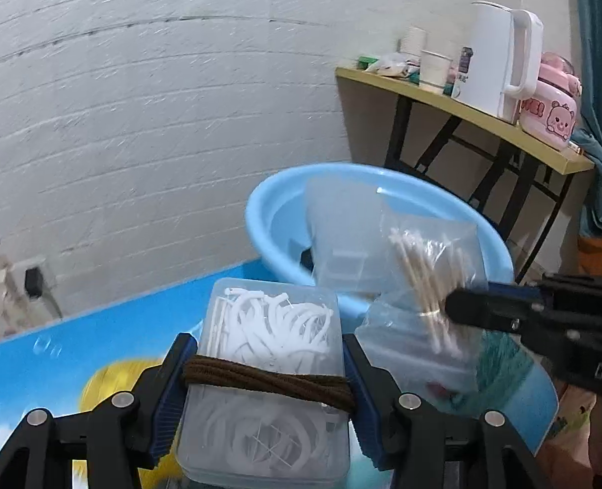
Not the pixel distance, the real one: how far is the surface at (124, 193) from the surface at (185, 212)?
Options: 2.4 in | 3.9 in | 6.4 in
6.4 in
Which one is closer to the lens, the surface at (48, 158) or the surface at (519, 320), in this image?
Options: the surface at (48, 158) | the surface at (519, 320)
the surface at (519, 320)
Which is farther from the spot the photo was taken from, the surface at (185, 212) or the surface at (124, 193)?
Options: the surface at (185, 212) | the surface at (124, 193)
the surface at (185, 212)
distance camera the surface at (467, 116)
Options: 2.5 in | 4.7 in | 9.2 in | 17.8 in
17.8 in
Which one's nearer, the surface at (433, 231) or the surface at (492, 64)?
Options: the surface at (433, 231) | the surface at (492, 64)
the surface at (433, 231)
